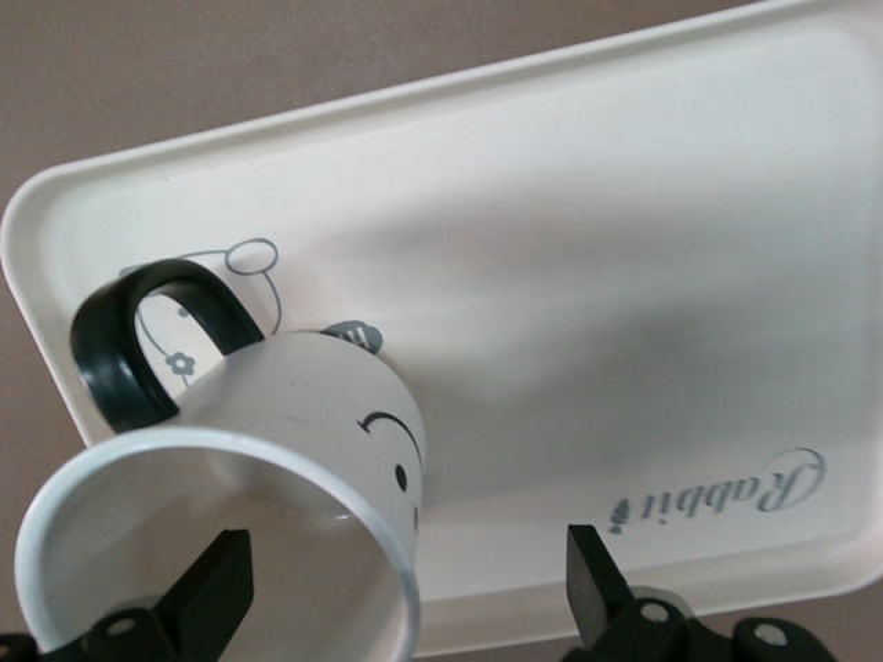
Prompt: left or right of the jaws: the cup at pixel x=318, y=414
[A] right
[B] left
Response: B

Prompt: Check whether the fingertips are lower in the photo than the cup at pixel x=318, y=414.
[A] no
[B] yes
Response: B

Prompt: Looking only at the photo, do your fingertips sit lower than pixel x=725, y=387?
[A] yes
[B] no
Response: A

